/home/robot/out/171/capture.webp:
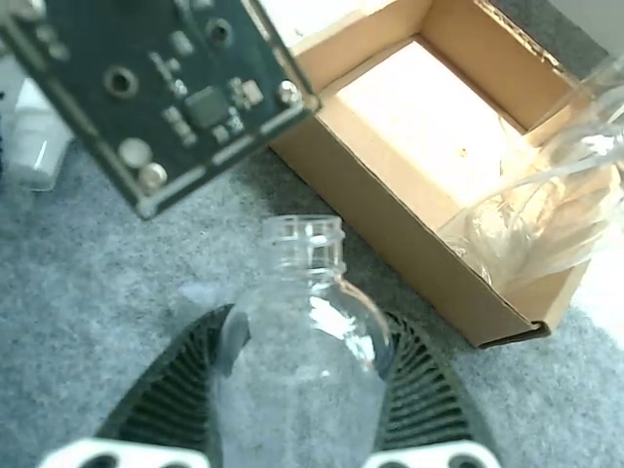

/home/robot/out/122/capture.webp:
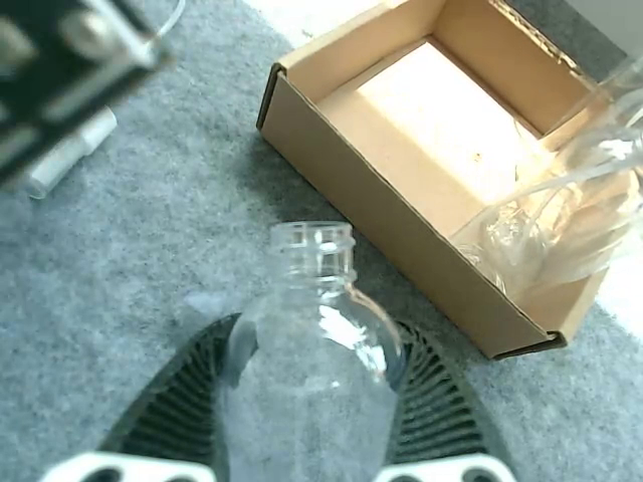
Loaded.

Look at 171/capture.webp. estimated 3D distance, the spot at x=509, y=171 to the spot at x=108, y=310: 0.22 metres.
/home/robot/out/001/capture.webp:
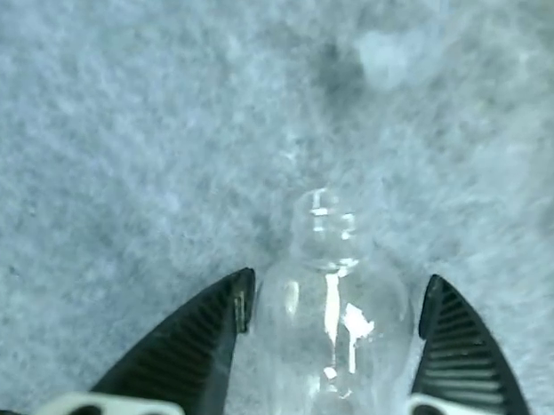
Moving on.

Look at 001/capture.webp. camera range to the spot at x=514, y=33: 0.09 metres.
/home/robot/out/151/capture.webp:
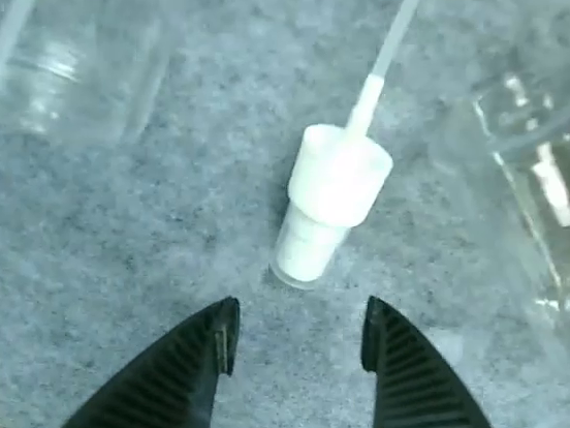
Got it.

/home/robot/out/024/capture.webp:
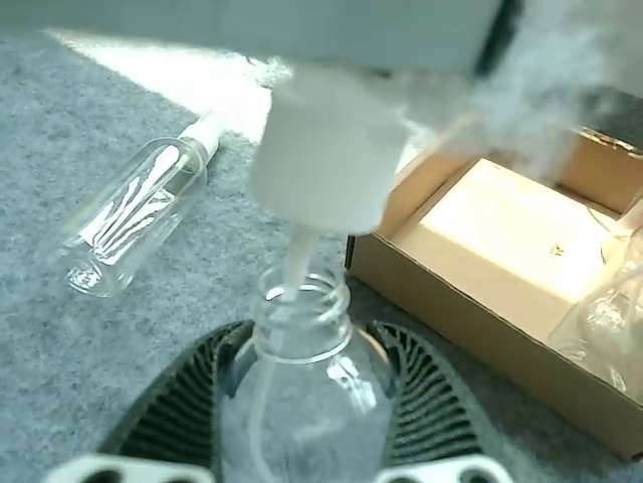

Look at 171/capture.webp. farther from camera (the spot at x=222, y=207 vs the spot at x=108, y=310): The spot at x=222, y=207.
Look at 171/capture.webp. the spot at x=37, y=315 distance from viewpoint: 0.15 metres.
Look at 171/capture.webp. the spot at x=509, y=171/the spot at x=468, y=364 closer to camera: The spot at x=468, y=364.
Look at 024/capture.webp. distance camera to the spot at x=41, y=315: 0.22 metres.
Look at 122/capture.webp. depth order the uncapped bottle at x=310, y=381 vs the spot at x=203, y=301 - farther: The spot at x=203, y=301.
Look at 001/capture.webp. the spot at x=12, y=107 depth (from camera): 0.11 metres.
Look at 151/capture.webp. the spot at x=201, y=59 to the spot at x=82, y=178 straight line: 0.05 metres.
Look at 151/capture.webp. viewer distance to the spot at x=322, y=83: 0.12 metres.
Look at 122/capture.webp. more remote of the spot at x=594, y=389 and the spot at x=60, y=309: The spot at x=594, y=389.
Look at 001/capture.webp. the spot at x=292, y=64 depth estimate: 0.10 metres.
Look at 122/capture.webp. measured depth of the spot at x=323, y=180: 0.20 metres.
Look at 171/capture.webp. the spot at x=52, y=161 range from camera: 0.17 metres.
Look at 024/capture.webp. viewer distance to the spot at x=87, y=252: 0.21 metres.
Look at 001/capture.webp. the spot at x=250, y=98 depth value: 0.10 metres.
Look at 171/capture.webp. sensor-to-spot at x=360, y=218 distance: 0.19 metres.
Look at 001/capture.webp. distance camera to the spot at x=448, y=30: 0.09 metres.
